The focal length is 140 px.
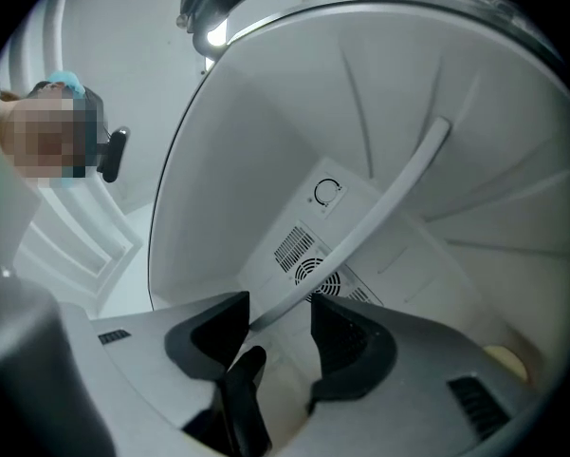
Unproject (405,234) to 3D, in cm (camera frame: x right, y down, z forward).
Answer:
(16.0, 0.8, 16.0)

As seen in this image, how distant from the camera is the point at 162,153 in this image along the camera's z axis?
1333 millimetres

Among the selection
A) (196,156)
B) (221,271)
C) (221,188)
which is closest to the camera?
(196,156)

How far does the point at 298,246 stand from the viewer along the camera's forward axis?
0.840 ft

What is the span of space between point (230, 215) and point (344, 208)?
0.172 meters

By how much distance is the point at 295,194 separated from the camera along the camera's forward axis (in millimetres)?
255

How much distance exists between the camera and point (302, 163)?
21.7 centimetres

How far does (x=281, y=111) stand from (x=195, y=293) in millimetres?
332

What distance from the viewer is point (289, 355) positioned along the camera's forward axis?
24.4cm

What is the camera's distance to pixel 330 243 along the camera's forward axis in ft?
0.731

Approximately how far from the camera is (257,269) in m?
0.309

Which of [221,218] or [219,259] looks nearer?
[221,218]

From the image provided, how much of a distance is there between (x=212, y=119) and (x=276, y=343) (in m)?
0.380

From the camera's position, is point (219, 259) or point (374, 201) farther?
point (219, 259)

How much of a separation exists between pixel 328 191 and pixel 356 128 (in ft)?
0.424

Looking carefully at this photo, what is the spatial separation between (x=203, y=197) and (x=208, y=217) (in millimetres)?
33

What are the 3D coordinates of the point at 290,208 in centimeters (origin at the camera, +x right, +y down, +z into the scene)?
(1.1, -3.7, 26.5)

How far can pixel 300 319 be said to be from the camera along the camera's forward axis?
0.242 metres

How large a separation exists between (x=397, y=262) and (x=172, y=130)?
2.200m

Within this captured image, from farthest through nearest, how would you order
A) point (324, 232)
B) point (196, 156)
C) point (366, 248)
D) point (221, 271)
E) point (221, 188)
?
point (221, 271) → point (324, 232) → point (366, 248) → point (221, 188) → point (196, 156)

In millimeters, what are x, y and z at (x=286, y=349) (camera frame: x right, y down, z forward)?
(6, 252, 251)

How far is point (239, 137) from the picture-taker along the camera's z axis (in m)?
0.132
